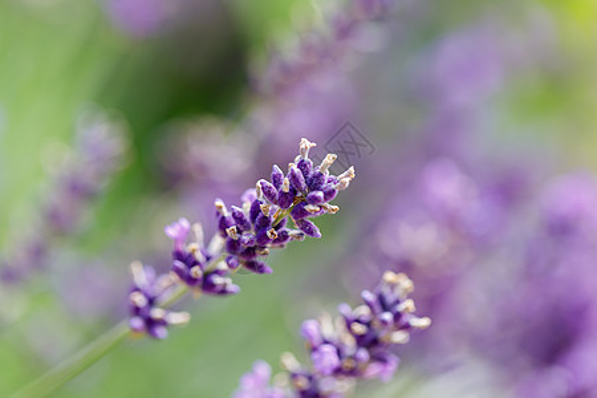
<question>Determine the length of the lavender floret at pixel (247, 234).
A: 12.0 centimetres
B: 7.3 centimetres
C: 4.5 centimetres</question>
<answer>C</answer>
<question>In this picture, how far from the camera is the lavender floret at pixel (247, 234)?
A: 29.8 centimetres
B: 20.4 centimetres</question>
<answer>B</answer>
